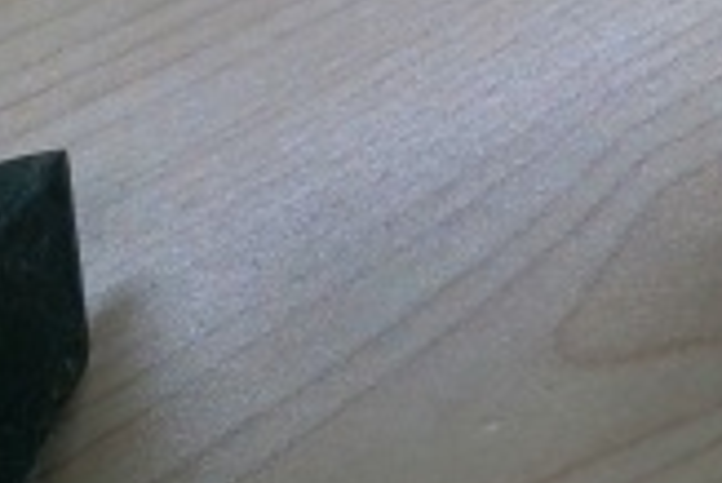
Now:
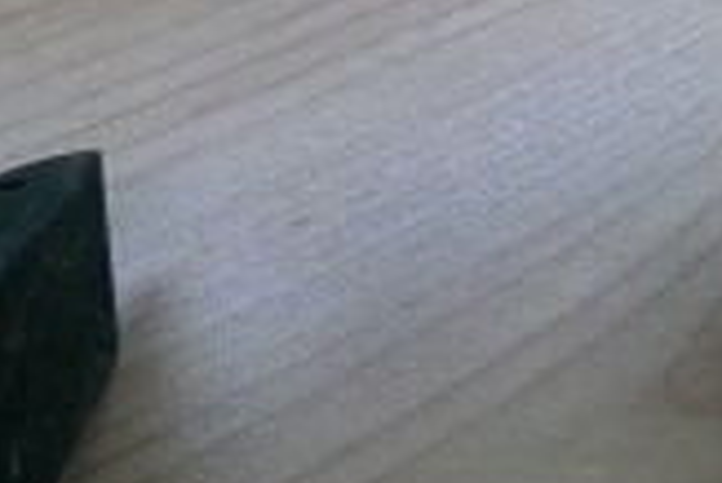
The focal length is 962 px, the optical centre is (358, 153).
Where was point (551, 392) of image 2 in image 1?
[446, 354]
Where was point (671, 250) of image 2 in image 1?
[561, 206]
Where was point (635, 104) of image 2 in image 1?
[522, 65]
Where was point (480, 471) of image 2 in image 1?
[377, 438]
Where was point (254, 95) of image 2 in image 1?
[140, 79]
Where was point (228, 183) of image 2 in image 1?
[116, 169]
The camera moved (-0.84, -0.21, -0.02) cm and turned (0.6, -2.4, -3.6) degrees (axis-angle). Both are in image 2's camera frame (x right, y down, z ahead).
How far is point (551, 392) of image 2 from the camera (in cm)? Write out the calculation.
Same point in image 1: (446, 354)
Lens distortion: small
With the camera's turn undone = (446, 354) rotated by (-0.6, 2.4, 3.6) degrees = (474, 372)
Disparity in x = 474 - 551 = -77 px
Pixels from centre = 474 - 358 = 116 px
Depth = (focal length * move right - pixels from centre * move ahead) / disparity = (962 * (-0.84) - 116 * (-0.02)) / (-77) = (-808.08 - (-2.32)) / (-77) = -805.76 / (-77) = 10.5 cm
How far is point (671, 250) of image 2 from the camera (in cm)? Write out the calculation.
Same point in image 1: (561, 206)
Lens distortion: small
With the camera's turn undone = (561, 206) rotated by (-0.6, 2.4, 3.6) degrees = (600, 231)
Disparity in x = 600 - 671 = -71 px
Pixels from centre = 600 - 358 = 242 px
Depth = (focal length * move right - pixels from centre * move ahead) / disparity = (962 * (-0.84) - 242 * (-0.02)) / (-71) = (-808.08 - (-4.84)) / (-71) = -803.24 / (-71) = 11.3 cm
